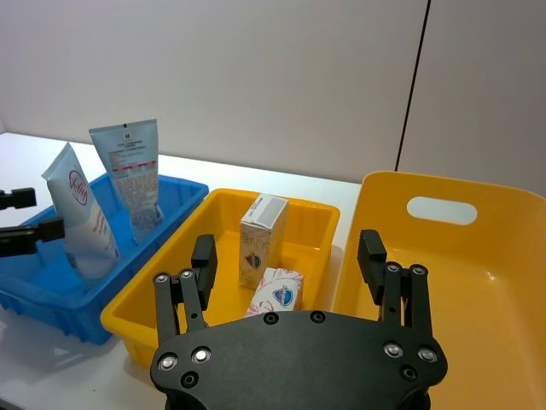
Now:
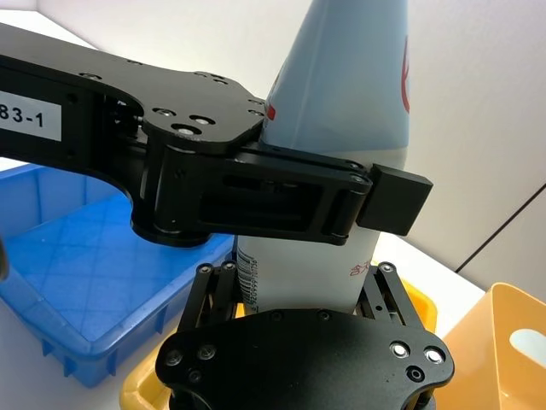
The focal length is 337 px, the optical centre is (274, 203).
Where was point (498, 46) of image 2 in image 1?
[306, 16]
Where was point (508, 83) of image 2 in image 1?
[326, 37]
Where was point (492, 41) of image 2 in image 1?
[301, 15]
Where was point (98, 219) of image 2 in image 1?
hidden
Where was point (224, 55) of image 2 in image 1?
[140, 106]
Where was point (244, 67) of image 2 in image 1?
[157, 109]
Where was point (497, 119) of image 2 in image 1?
[335, 64]
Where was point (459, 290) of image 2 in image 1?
hidden
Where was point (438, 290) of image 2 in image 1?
hidden
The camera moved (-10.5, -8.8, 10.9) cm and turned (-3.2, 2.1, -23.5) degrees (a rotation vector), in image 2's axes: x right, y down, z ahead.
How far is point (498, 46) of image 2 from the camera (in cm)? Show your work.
Same point in image 1: (306, 16)
Lens distortion: small
Without the rotation = (306, 16) rotated by (3.2, -2.1, 23.5) degrees = (372, 19)
Shift in x = 372 - 498 = -126 px
Pixels from centre = 372 - 274 = 98 px
Depth = (focal length * move right - pixels from centre * move ahead) / shift = (337 * (-10.5) - 98 * 10.9) / (-126) = (-3538.5 - 1068.2) / (-126) = -4606.7 / (-126) = 36.6 cm
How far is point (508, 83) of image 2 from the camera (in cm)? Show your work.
Same point in image 1: (326, 37)
Lens distortion: small
Without the rotation = (326, 37) rotated by (3.2, -2.1, 23.5) degrees = (382, 48)
Shift in x = 382 - 508 = -126 px
Pixels from centre = 382 - 274 = 108 px
Depth = (focal length * move right - pixels from centre * move ahead) / shift = (337 * (-10.5) - 108 * 10.9) / (-126) = (-3538.5 - 1177.2) / (-126) = -4715.7 / (-126) = 37.4 cm
